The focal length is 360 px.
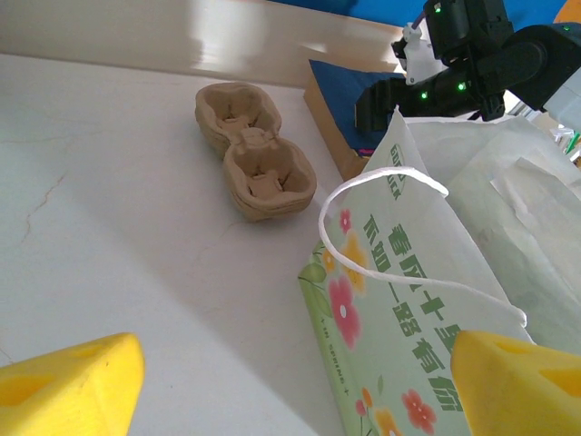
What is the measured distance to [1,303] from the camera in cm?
33.4

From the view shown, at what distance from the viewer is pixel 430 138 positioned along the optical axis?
0.851 feet

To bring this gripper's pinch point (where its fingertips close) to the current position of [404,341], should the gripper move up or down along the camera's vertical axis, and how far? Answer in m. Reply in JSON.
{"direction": "down", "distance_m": 0.049}

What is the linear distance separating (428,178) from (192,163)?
0.38 meters

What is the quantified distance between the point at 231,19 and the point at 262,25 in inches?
2.06

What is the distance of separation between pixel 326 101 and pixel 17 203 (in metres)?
0.42

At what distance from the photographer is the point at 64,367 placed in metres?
0.07

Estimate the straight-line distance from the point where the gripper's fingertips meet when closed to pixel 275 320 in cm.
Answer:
31.8

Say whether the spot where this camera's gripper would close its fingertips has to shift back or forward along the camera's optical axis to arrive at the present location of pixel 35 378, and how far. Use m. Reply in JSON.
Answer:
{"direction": "back", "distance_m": 0.023}

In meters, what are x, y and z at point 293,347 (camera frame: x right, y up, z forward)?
(0.003, -0.142, 0.388)

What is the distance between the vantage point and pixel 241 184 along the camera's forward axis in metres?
0.41

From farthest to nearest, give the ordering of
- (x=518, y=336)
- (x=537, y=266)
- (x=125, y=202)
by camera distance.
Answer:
1. (x=125, y=202)
2. (x=537, y=266)
3. (x=518, y=336)

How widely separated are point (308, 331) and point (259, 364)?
0.07 meters

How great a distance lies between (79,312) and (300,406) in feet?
0.78

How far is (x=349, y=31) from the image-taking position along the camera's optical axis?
61.9 centimetres

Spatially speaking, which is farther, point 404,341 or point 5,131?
point 5,131

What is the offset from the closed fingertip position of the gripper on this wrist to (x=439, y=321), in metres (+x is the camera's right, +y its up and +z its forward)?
(0.085, -0.025, 0.113)

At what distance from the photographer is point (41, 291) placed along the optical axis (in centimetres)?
35.0

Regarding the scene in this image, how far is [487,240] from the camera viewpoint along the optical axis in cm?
30.7

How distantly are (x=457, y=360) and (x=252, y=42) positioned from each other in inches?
24.36

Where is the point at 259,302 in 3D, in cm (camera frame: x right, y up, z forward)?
(-3.6, -9.6, 40.7)

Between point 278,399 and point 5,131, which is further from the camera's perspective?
point 5,131

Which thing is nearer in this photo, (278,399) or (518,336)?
(518,336)

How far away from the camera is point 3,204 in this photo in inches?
15.26

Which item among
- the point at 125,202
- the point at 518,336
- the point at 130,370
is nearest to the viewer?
the point at 130,370

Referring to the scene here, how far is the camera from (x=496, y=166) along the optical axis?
0.957ft

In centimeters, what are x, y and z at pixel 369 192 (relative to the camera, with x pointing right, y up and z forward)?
(5.8, 1.9, 26.6)
